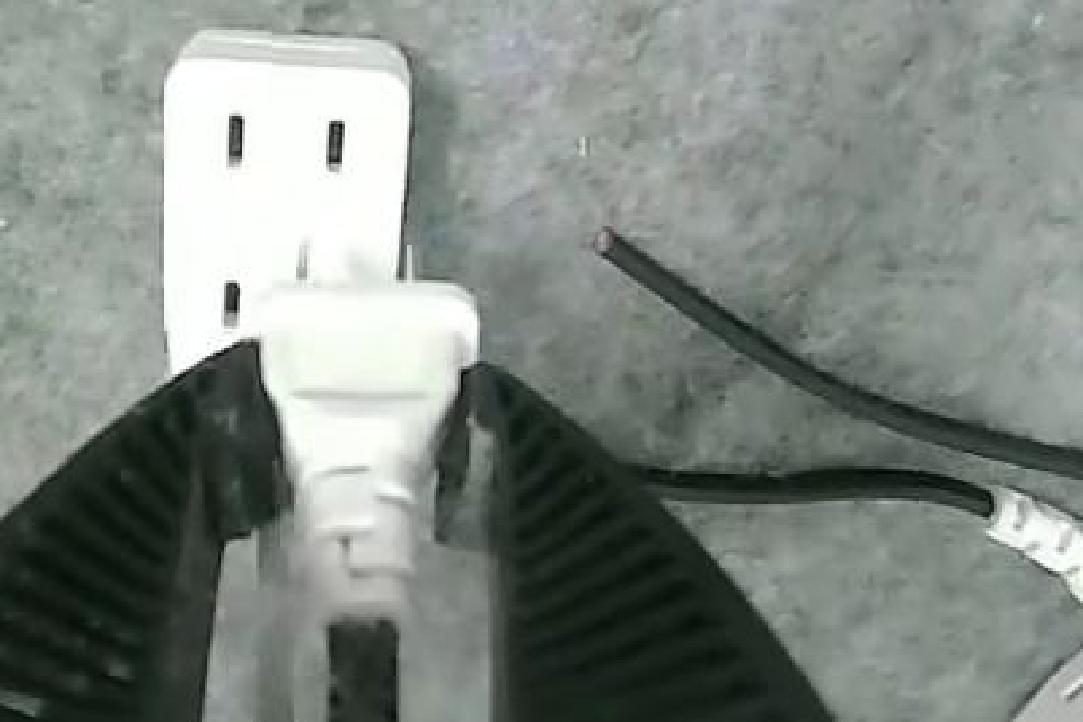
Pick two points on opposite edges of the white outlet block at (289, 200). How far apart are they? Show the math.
Real span ≈ 2.9 cm
Edges: (165, 200), (405, 200)
Span in pixels = 405 − 165 = 240 px
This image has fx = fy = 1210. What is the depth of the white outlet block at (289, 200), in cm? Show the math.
Depth = focal length × real span / span in pixels = 1210 × 2.9 / 240 = 14.6 cm
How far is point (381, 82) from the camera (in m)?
0.142
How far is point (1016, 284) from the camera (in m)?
0.171
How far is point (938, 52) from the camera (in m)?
0.156
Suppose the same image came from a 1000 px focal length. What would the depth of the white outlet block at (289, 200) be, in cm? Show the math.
Depth = focal length × real span / span in pixels = 1000 × 2.9 / 240 = 12.1 cm
